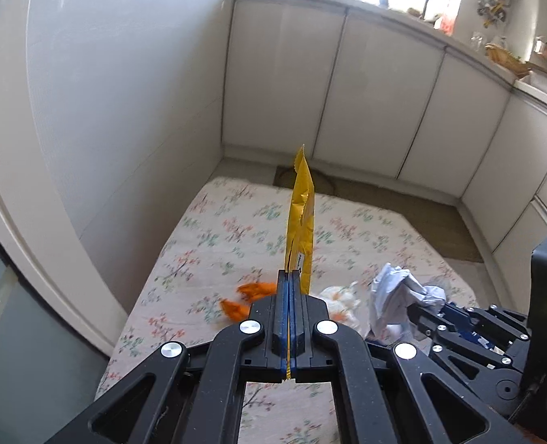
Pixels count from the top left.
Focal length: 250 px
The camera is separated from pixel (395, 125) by 85cm.
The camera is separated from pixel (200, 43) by 56cm.
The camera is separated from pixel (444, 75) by 66cm.
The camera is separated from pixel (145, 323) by 29cm.
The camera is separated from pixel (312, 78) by 79cm.
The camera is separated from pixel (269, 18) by 65cm.
